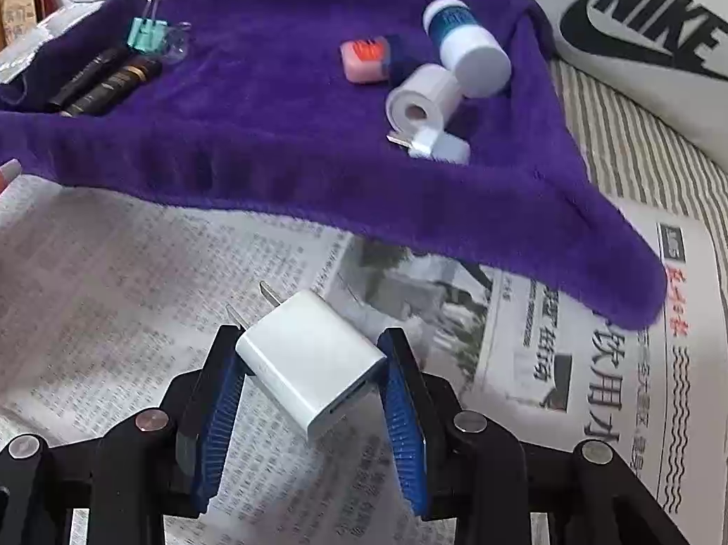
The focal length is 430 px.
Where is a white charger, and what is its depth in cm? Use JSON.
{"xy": [304, 354], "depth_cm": 10.1}
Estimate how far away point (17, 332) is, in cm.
15.1
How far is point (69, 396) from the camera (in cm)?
13.4
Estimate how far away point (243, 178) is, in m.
0.172
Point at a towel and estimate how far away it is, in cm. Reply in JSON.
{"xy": [269, 41], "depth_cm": 28.5}
